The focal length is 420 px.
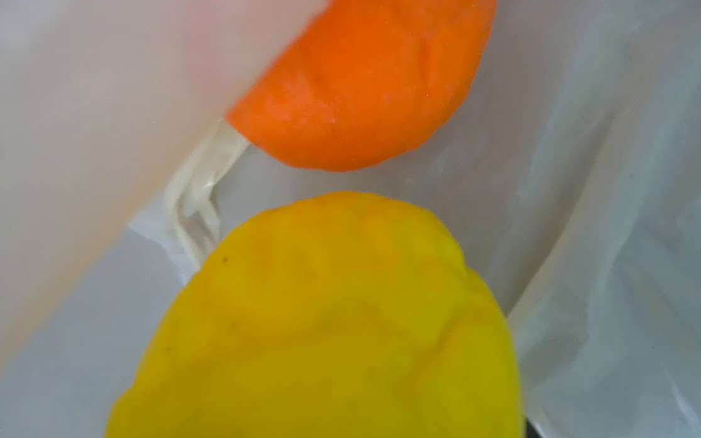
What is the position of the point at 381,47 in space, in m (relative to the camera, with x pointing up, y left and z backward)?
(0.031, -0.006, -0.078)

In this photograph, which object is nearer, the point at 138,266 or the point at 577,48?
the point at 577,48

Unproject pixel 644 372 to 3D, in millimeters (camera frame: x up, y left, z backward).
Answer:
(-37, -77, -120)

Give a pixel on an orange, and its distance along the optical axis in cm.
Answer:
(376, 53), 7.9 cm

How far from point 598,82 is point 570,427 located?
0.090 m

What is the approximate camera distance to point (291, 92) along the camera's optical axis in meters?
0.084

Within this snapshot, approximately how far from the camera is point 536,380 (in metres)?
0.130

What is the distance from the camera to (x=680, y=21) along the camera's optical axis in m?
0.101

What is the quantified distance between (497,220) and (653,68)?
0.053 metres

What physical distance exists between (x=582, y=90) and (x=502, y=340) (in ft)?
0.236

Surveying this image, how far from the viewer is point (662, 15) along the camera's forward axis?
0.102m

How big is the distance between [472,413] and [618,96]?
0.287 ft

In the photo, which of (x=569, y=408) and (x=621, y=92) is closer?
(x=621, y=92)

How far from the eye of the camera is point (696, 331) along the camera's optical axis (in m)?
0.114

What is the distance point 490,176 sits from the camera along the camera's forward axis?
0.123 meters

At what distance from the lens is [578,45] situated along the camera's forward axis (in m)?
0.109

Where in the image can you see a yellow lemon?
(322, 381)

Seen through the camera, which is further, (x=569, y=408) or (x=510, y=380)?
(x=569, y=408)

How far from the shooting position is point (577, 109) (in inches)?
4.42
